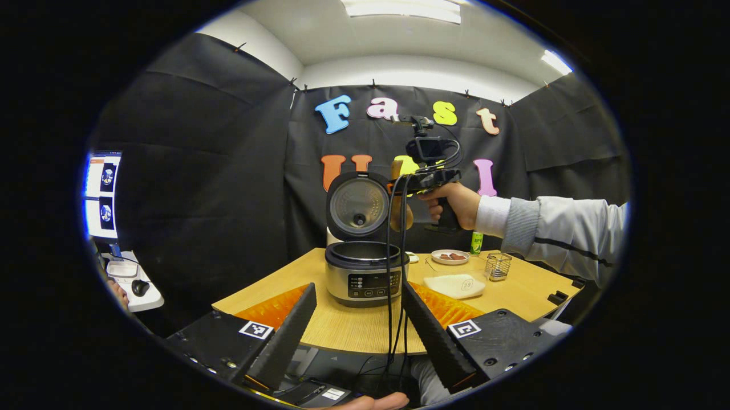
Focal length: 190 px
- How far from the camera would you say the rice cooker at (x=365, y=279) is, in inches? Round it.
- Approx. 15 in.
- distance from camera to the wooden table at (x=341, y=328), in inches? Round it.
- Approx. 12 in.
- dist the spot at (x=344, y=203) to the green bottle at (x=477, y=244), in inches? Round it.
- Approx. 29 in.
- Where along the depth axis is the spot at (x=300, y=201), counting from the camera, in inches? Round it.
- Approx. 42 in.
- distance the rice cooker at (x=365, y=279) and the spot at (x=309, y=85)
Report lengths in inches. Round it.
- Approx. 65 in.
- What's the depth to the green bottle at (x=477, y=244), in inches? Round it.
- Approx. 31 in.
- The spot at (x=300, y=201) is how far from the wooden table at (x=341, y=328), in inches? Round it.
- Approx. 36 in.
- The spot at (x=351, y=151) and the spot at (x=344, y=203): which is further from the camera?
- The spot at (x=351, y=151).
